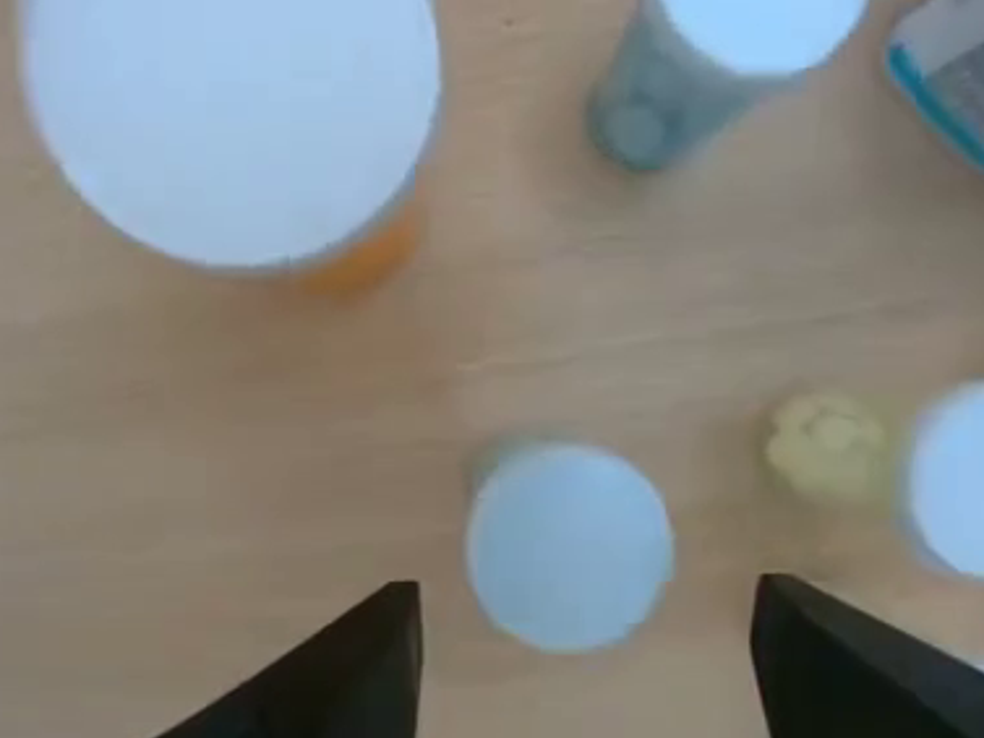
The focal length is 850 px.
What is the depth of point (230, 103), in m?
0.09
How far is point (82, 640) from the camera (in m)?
0.17
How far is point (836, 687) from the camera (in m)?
0.08
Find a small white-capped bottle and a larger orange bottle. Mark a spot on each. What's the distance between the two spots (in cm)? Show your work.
Small white-capped bottle: at (570, 543), depth ≈ 10.7 cm
Larger orange bottle: at (233, 116), depth ≈ 9.4 cm
Gap across the image ≈ 6.2 cm
Depth gap = 10.7 − 9.4 = 1.3 cm
Straight-line distance = √(gap across the image² + depth gap²) = √(6.2² + 1.3²) = 6.3 cm
